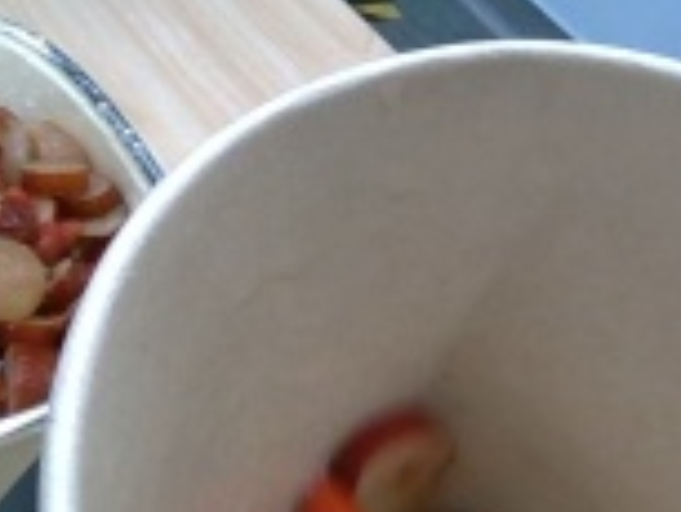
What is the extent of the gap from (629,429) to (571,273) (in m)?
0.031

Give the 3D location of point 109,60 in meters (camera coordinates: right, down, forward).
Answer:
(-0.112, -0.094, 0.497)

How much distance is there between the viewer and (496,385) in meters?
0.146

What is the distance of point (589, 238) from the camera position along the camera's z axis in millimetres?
114

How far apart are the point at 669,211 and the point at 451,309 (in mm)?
36

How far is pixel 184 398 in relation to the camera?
9.0 cm

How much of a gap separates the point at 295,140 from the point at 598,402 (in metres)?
0.070

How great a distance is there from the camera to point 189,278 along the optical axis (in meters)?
0.087

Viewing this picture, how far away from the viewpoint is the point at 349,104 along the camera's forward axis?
92 millimetres

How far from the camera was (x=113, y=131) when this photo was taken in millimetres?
259

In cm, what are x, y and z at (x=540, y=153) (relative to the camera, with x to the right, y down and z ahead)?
(2.2, -1.1, 10.4)

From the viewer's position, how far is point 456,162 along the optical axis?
0.343 feet

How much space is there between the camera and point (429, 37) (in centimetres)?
176.8

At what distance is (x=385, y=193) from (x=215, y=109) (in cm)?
39.5

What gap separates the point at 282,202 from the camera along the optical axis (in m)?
0.094

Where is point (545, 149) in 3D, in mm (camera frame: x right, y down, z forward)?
(22, -11, 104)

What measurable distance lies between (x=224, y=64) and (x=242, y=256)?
0.441m

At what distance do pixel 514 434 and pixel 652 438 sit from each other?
0.088 ft
